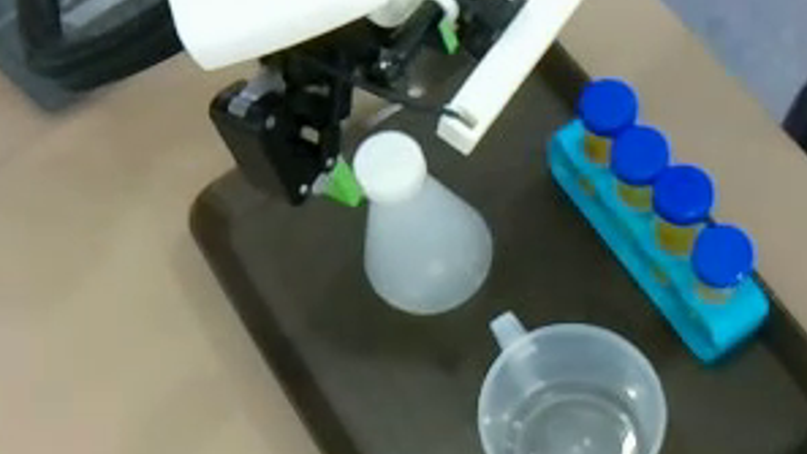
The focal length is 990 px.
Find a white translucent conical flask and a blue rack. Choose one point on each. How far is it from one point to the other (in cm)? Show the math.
White translucent conical flask: at (427, 243), depth ≈ 57.2 cm
Blue rack: at (710, 330), depth ≈ 56.6 cm
Difference across the image ≈ 17.2 cm
Depth difference = 57.2 − 56.6 = 0.6 cm
Total distance = √(difference across the image² + depth difference²) = √(17.2² + 0.6²) = 17.2 cm
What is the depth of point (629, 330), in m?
0.626
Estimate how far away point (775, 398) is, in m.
0.602
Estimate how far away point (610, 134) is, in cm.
56.0
